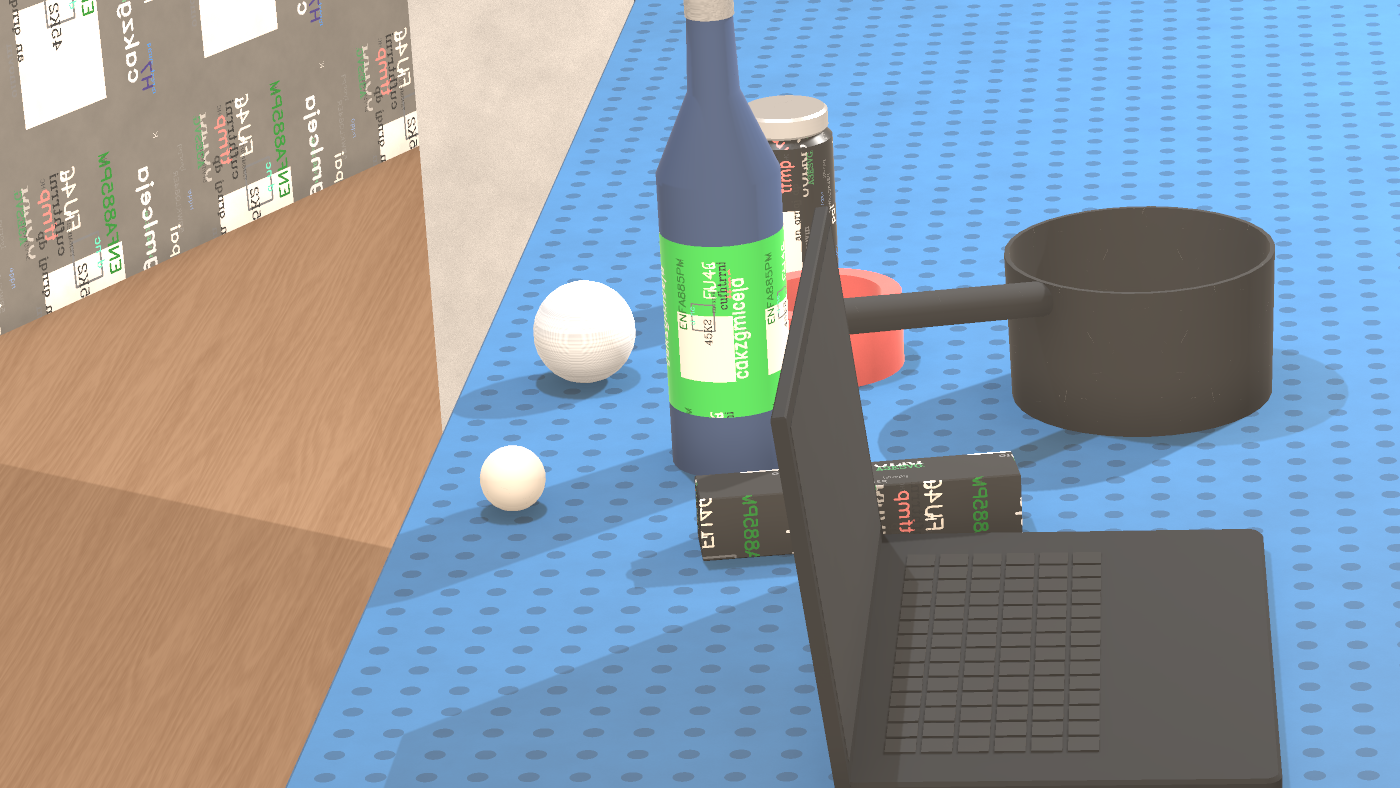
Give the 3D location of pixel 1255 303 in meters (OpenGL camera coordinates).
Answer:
(0.344, 0.056, -2.681)

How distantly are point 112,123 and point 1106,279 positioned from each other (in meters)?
3.261

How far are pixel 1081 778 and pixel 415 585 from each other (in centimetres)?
48.6

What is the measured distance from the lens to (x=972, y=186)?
316.5cm

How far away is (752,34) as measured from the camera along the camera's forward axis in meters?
3.575

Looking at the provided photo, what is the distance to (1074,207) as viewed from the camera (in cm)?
310.7

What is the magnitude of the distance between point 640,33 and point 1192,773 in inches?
59.29

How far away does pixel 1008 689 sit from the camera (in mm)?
2311

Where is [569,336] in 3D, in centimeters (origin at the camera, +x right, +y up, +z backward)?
(-8.4, 3.7, -278.4)

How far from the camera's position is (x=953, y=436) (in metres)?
2.697

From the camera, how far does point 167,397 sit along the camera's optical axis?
550.5 centimetres

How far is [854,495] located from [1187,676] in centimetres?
21.6

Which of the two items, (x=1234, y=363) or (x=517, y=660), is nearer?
(x=517, y=660)

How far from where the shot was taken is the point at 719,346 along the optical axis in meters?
2.621

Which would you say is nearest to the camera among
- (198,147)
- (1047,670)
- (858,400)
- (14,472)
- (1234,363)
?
(1047,670)

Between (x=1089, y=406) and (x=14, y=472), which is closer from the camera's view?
(x=1089, y=406)

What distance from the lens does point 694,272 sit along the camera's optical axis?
8.559 feet
